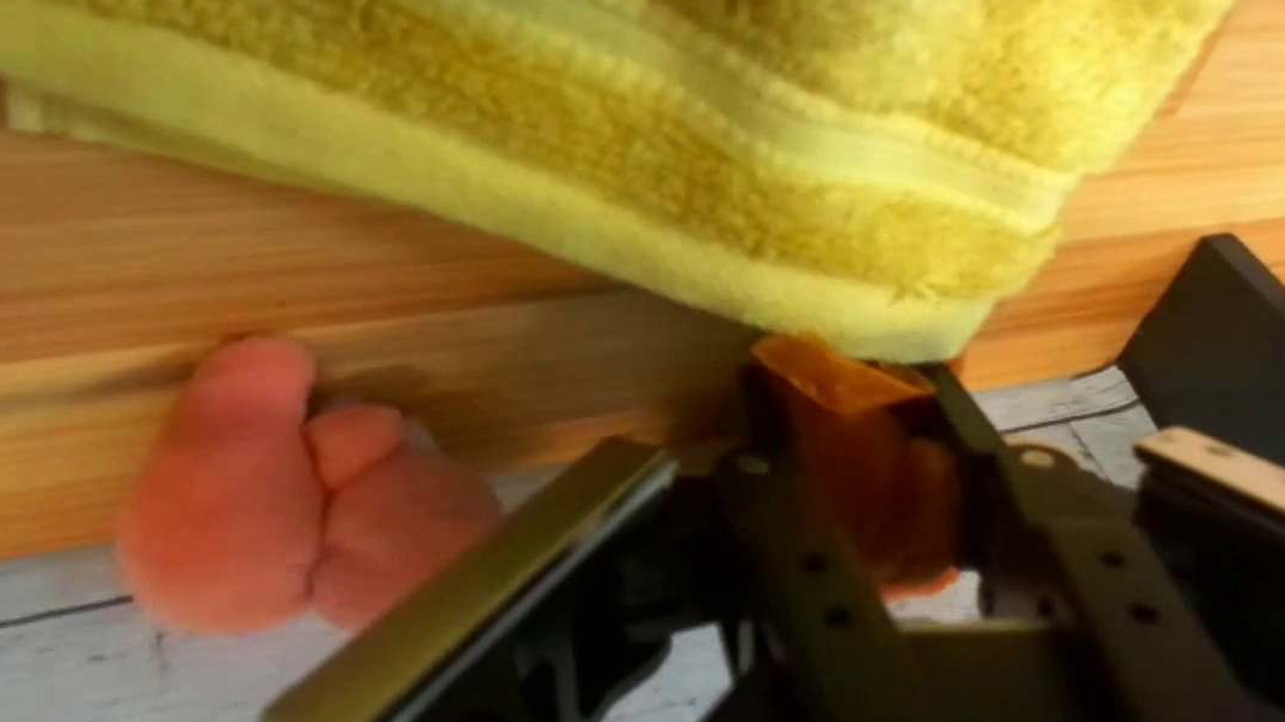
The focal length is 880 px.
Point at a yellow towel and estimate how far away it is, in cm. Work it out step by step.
Position in the image: (662, 113)
Edge pixels: (17, 128), (1142, 128)
Size in the image = 1142 - 17 = 1125 px
Actual size ~ 14.8 cm
Depth = focal length * actual size / size in the image = 880 * 14.8 / 1125 = 11.6 cm
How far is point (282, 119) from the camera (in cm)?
10.3
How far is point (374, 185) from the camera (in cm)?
11.0
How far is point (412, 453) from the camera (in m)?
0.15
